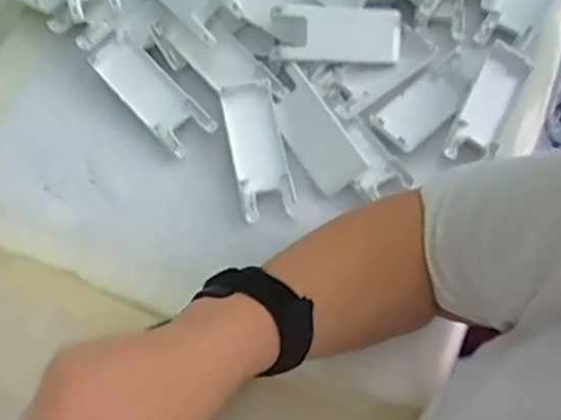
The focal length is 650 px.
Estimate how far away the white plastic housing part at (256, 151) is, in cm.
47.6
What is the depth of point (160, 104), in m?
0.479
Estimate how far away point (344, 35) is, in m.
0.489
